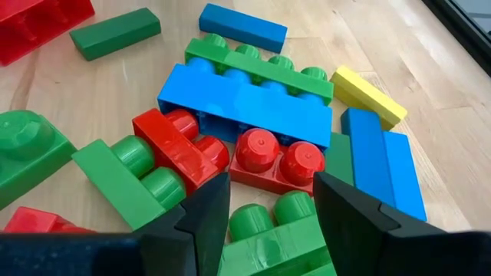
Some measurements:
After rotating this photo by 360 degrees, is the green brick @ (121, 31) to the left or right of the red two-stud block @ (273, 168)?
Left.
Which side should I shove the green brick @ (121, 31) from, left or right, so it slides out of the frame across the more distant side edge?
Left.
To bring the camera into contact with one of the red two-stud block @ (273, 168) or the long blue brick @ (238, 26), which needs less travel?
The red two-stud block.
